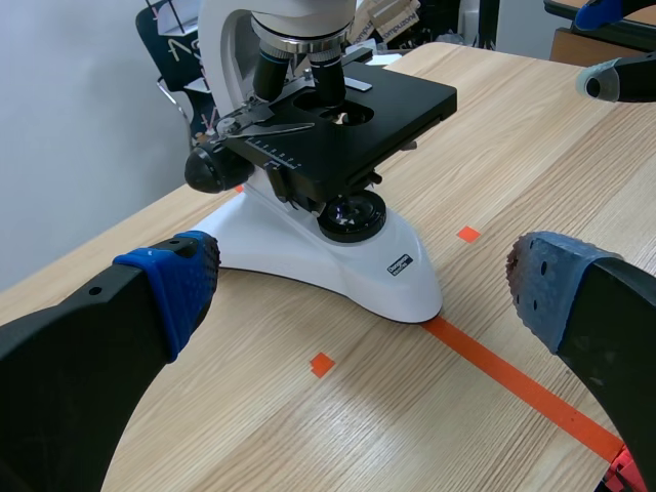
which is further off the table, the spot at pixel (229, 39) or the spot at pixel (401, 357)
the spot at pixel (229, 39)
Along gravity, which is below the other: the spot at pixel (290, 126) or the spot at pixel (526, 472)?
the spot at pixel (526, 472)
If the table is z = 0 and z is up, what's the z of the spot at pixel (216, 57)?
about 22.4cm
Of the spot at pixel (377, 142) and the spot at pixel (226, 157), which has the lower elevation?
the spot at pixel (226, 157)
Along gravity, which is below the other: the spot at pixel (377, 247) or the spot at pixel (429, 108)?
the spot at pixel (377, 247)
